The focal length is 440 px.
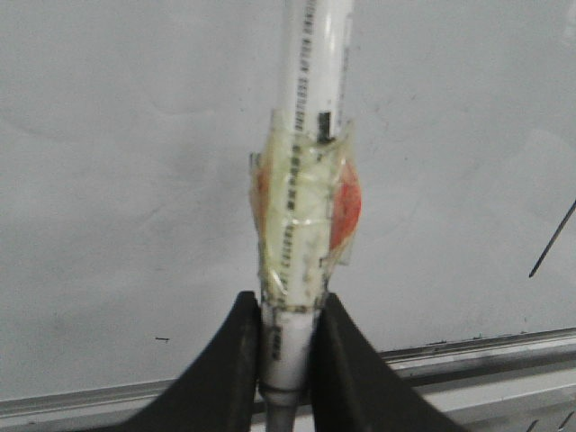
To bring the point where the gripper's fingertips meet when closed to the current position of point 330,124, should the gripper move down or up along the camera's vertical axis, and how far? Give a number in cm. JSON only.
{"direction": "up", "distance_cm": 4.8}

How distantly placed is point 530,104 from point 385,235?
0.08 metres

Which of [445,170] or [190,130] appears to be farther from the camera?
[445,170]

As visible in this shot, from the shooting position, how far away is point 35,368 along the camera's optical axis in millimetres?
180

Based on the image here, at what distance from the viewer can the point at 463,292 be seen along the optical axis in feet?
0.76

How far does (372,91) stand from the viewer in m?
0.16

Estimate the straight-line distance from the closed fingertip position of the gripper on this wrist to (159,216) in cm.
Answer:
7.1

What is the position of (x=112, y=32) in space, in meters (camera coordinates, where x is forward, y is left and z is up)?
(0.131, 0.051, 0.048)

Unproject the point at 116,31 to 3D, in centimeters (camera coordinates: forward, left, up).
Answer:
(13.1, 5.0, 4.9)

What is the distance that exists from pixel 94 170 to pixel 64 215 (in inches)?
0.78

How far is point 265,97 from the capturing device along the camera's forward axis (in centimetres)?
15.3

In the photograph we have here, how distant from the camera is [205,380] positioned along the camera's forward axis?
7.3cm

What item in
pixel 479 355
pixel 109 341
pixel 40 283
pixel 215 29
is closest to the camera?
pixel 215 29

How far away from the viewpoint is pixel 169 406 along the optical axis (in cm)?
6.6

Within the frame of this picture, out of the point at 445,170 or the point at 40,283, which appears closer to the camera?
the point at 40,283

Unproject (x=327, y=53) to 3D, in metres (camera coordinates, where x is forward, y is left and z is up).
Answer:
(0.088, -0.008, 0.028)

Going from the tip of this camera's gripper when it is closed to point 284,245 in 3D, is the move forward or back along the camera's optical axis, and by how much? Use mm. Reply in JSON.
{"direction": "back", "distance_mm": 22}

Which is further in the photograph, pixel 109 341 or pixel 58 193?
pixel 109 341

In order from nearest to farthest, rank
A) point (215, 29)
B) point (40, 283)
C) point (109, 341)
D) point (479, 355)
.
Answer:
point (215, 29) < point (40, 283) < point (109, 341) < point (479, 355)

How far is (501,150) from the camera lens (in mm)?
194

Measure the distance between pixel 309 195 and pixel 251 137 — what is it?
0.07m

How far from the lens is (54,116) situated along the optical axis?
0.450ft

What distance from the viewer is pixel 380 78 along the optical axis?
0.16 m

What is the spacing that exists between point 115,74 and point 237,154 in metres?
0.05

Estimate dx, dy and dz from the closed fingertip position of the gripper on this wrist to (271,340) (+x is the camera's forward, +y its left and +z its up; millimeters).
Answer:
(-17, 3, 1)

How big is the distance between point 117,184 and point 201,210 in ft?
0.10

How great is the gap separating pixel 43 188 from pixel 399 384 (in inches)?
4.98
